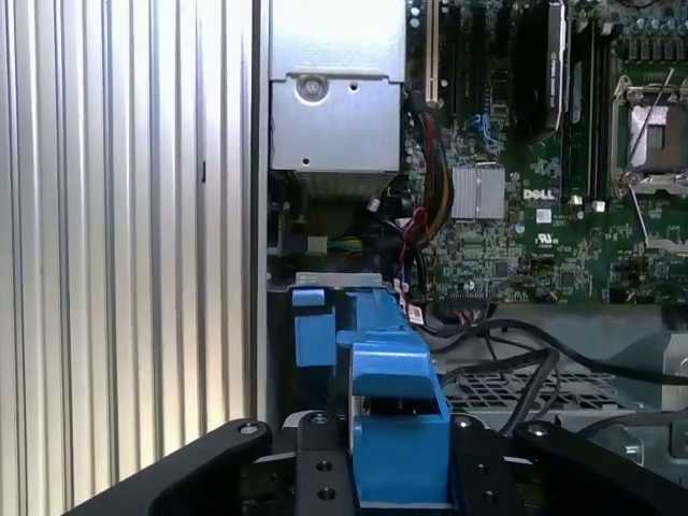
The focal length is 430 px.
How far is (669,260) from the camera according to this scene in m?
0.368

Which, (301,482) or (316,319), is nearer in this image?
(301,482)

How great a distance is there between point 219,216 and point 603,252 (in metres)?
0.334

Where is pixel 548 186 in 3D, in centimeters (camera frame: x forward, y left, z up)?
(36.2, -17.6, 6.6)

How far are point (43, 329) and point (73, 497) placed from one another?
0.146 meters

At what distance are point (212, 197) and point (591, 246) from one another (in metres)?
0.331

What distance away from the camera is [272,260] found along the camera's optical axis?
8.98 inches

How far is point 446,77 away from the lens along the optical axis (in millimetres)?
353

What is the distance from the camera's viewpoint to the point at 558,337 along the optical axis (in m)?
0.380

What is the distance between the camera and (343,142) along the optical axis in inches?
8.14

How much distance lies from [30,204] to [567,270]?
0.463 metres

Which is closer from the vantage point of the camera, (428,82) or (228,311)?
(428,82)

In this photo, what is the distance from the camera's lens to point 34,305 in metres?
0.359

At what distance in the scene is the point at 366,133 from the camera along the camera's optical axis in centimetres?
20.7

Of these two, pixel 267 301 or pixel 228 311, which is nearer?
pixel 267 301

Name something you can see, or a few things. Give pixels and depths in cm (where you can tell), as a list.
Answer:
- perforated cage (517,393)
- carrier (391,414): 10.4 cm

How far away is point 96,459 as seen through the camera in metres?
0.362

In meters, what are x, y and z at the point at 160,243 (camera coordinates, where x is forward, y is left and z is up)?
(0.364, 0.157, 0.017)
